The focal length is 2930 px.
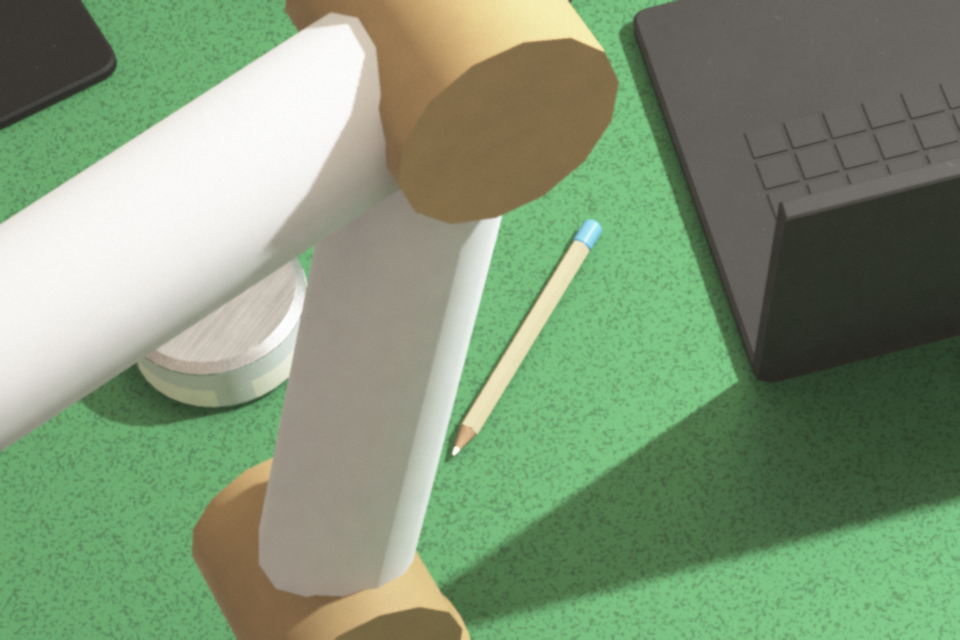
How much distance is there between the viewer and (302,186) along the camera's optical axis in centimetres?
90.9

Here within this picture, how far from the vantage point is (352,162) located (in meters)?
0.913

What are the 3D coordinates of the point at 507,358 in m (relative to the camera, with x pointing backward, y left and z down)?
(-1.316, -0.012, 0.017)

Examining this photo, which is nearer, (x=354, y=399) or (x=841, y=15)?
(x=354, y=399)

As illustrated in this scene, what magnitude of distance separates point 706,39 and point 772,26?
0.032 m

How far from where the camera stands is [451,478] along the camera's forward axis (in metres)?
1.293

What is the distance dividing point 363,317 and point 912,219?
255mm

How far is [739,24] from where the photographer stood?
1409mm

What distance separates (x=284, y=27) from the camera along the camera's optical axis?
1.455m

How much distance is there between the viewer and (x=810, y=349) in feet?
4.167

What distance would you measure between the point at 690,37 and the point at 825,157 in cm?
9.9

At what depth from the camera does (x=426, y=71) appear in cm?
89.8

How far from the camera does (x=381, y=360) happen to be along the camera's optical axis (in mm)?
1012

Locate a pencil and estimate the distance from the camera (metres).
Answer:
(527, 333), 1.322 metres

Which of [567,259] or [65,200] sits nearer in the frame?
[65,200]

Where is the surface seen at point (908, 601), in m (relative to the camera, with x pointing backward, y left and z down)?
(-1.233, -0.180, 0.119)

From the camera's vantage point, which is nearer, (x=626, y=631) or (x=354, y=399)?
(x=354, y=399)

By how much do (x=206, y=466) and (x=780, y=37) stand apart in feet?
1.134
